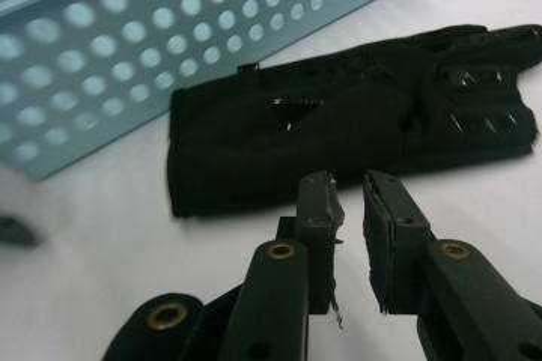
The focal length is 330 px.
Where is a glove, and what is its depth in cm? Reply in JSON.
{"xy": [398, 106], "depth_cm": 16.4}
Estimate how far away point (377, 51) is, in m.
0.190
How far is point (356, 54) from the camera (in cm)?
19.2
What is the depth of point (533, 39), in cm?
18.5
